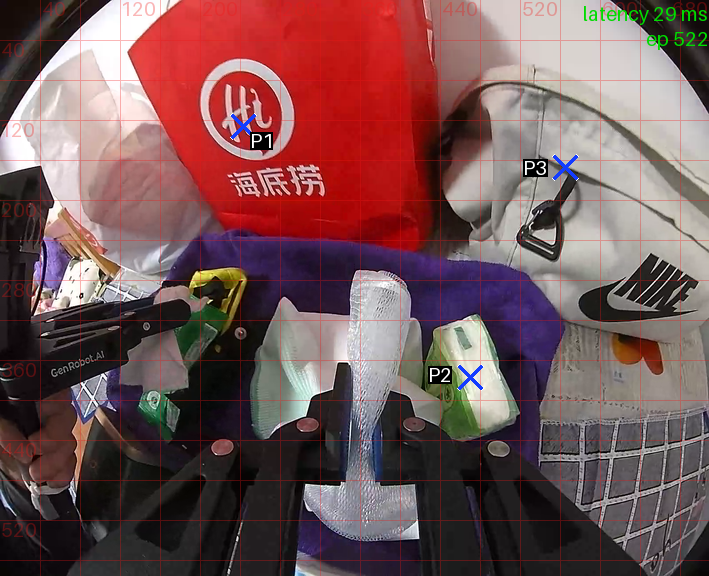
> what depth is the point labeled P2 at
around 4.2 inches
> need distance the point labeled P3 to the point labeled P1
around 8.5 inches
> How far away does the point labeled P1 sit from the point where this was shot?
around 6.1 inches
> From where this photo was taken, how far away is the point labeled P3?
around 4.5 inches
